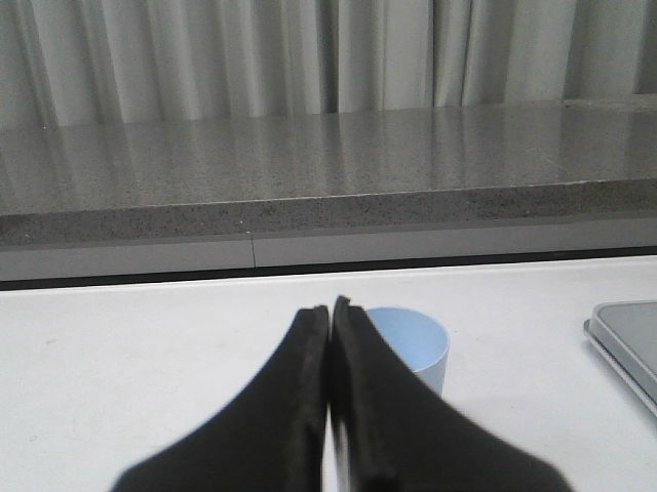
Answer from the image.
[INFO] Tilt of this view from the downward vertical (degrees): 66°
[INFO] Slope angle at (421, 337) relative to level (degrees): 71°
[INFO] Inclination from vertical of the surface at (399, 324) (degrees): 21°
